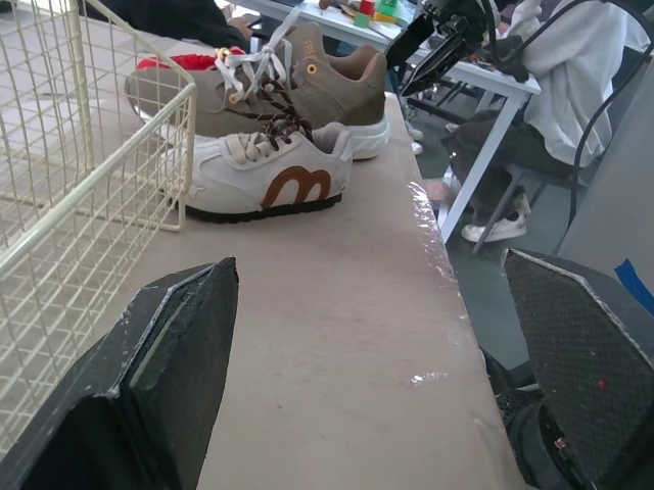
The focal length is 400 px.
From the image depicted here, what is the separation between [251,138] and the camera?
314 mm

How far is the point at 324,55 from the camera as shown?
378 millimetres

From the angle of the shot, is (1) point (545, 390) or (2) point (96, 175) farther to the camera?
(2) point (96, 175)

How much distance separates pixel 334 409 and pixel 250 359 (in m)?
0.06

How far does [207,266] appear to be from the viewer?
86mm

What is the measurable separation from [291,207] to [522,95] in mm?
1291

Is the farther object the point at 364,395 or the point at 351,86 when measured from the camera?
the point at 351,86

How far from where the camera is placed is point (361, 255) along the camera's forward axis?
326 mm

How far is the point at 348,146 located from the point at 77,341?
24.6 cm

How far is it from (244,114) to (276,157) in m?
0.07

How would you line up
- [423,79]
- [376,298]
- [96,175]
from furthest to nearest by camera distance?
[423,79]
[376,298]
[96,175]

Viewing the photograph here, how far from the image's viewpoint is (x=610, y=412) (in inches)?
2.55

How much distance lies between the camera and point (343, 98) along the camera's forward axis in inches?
15.18

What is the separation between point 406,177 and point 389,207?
74 millimetres

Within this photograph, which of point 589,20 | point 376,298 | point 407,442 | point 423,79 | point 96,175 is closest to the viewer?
point 96,175

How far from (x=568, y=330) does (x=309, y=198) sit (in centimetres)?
27.5

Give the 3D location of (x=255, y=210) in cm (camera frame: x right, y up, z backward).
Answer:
(-5.8, 2.5, -31.8)

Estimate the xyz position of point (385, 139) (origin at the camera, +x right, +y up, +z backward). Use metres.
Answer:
(0.064, 0.118, -0.461)

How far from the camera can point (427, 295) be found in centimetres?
30.7

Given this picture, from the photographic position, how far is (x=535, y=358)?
87mm

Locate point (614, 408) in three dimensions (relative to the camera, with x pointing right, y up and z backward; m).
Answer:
(0.046, -0.027, -0.064)

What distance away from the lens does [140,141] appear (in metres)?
0.18

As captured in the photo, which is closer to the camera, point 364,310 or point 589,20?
point 364,310
